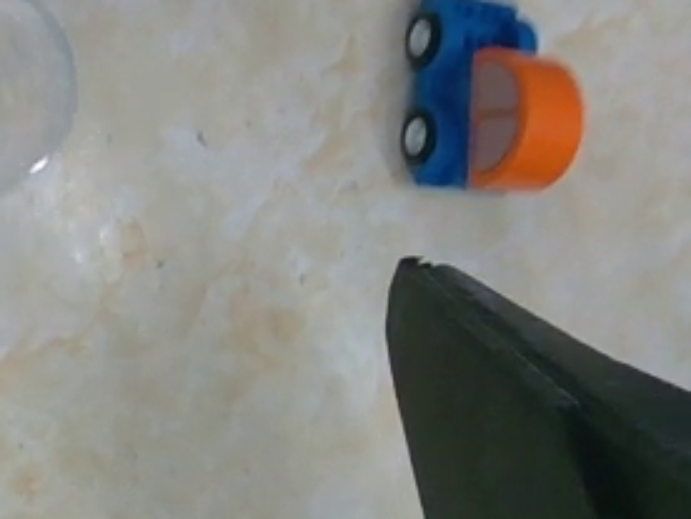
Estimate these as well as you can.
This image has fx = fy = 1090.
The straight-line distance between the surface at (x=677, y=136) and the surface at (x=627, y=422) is 23 in.
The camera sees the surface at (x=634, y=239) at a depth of 25 in.
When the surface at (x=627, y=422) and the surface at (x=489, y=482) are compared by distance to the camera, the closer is the surface at (x=627, y=422).
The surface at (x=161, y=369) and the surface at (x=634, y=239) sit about 11 in from each other.
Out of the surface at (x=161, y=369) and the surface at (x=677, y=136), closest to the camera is the surface at (x=161, y=369).
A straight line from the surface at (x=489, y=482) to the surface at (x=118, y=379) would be 15 in long.
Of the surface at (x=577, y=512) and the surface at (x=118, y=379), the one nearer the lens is the surface at (x=577, y=512).
